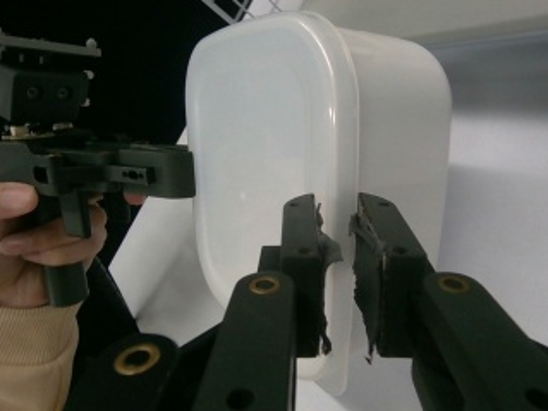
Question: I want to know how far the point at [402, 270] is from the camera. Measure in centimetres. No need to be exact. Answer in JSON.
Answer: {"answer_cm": 7}

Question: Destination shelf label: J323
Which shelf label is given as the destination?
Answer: J323

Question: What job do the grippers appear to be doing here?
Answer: Handling a lidded plastic container

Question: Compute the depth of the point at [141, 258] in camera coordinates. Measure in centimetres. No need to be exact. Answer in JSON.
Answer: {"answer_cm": 44}

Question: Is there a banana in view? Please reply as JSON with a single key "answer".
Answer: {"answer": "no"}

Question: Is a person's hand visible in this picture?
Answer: Yes, a hand can be seen at the left side.

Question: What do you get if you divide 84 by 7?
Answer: Dividing 84 by 7 gives 12.

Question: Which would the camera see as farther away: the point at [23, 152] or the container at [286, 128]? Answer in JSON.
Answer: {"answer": "point at [23, 152]"}

